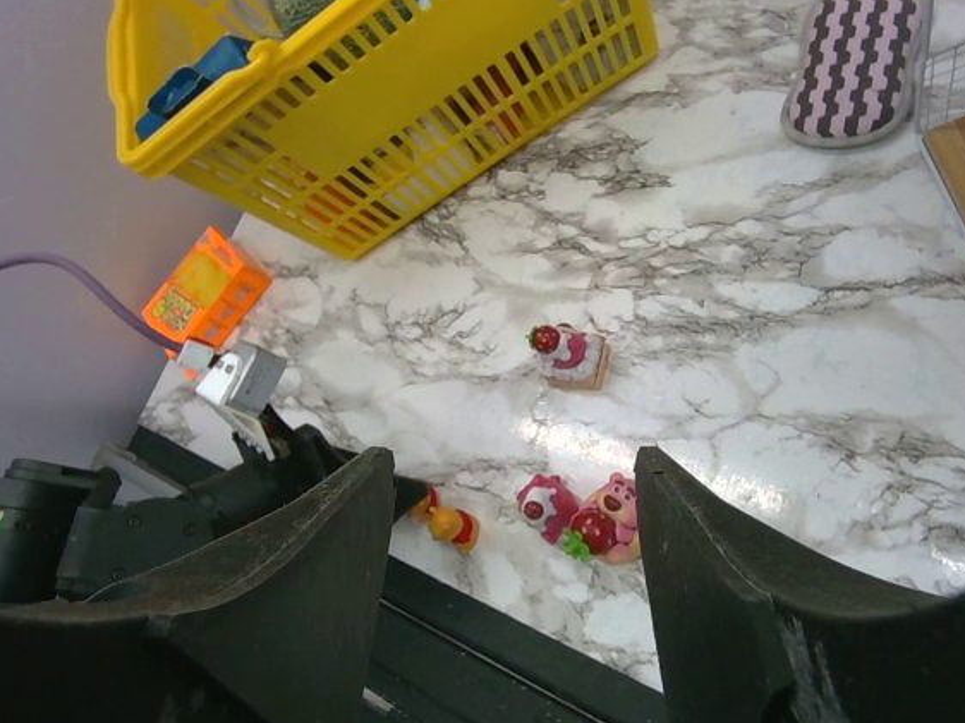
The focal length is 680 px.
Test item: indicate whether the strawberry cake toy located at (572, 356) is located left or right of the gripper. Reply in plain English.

In the photo, the strawberry cake toy located at (572, 356) is found to the right of the gripper.

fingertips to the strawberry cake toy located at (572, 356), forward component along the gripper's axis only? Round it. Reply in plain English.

In the gripper's forward direction, the gap from the tips to the strawberry cake toy located at (572, 356) measures 26 cm.

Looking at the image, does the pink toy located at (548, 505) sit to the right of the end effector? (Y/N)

Y

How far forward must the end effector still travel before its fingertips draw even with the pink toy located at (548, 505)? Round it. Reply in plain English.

The forward offset of the pink toy located at (548, 505) from the gripper's fingertips along the tool axis is 15 cm.

